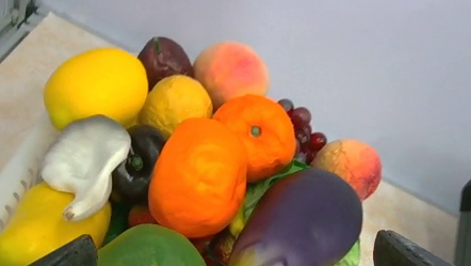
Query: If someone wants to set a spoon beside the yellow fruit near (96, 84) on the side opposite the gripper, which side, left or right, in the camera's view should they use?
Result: Left
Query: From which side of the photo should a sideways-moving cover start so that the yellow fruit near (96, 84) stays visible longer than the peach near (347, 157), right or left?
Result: Right
